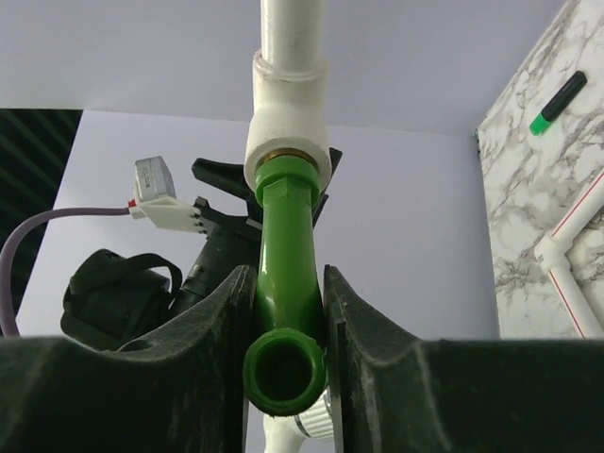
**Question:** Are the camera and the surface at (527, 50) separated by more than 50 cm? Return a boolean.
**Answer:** True

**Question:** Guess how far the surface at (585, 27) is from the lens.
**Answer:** 51.1 cm or so.

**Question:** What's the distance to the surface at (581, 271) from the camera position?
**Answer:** Roughly 47.7 cm from the viewpoint.

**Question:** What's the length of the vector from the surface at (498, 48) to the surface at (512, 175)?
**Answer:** approx 22.7 cm

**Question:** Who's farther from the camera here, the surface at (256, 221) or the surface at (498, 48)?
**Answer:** The surface at (498, 48) is further away.

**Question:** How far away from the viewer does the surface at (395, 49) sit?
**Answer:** It's about 67.4 cm away.

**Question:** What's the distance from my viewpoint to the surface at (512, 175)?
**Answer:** 66.0 cm from the camera.

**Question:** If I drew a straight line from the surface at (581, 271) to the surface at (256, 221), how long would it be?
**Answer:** It comes to 44.3 cm.

